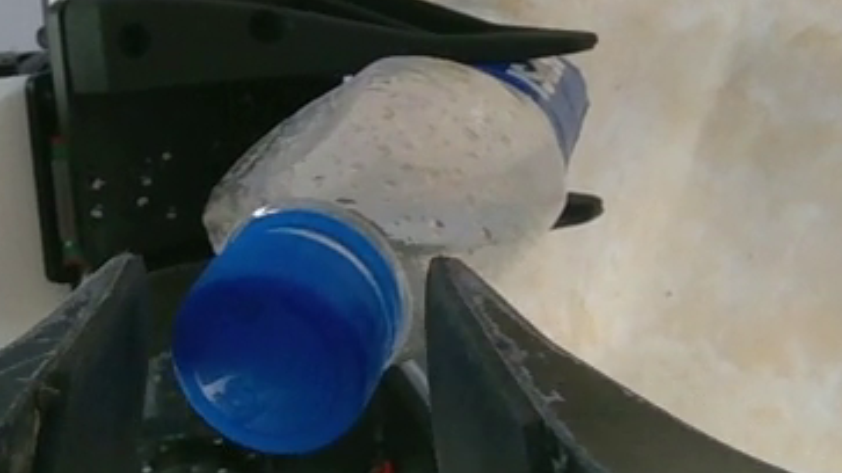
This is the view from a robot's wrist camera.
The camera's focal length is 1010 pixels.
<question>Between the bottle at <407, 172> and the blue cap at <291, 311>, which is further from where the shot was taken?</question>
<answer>The bottle</answer>
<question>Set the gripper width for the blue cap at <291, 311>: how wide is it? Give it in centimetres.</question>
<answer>2.9 centimetres</answer>
